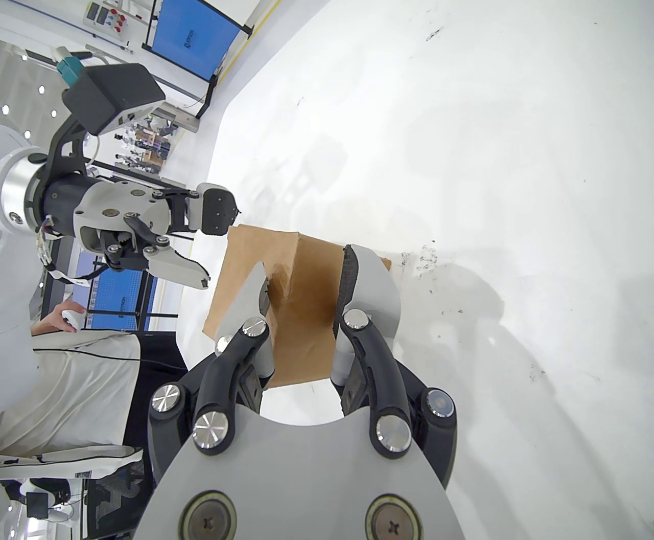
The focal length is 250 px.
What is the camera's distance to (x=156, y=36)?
247.0cm

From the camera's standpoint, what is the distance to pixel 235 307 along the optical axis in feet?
0.333

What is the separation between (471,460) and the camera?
0.112 m

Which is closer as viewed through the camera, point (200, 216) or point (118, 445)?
point (200, 216)

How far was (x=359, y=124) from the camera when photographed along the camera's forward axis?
0.220 metres

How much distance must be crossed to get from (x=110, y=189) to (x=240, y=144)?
1.044 ft

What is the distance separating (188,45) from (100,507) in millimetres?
3840

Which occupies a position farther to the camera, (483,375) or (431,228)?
(431,228)

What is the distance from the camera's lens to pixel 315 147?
0.274m

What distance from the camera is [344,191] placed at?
0.730ft

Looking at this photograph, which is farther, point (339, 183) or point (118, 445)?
point (118, 445)

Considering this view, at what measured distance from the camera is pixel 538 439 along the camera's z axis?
94 mm

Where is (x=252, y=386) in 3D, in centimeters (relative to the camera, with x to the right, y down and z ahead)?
(-1.9, 3.9, 8.1)

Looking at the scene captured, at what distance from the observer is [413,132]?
17.1 cm

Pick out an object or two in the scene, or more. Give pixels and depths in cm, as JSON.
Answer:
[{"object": "carton", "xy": [307, 307], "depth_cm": 12.8}]

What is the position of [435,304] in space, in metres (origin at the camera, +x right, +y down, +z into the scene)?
(0.074, 0.022, 0.141)

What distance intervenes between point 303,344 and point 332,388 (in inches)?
3.47

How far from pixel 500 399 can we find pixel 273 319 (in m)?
0.116
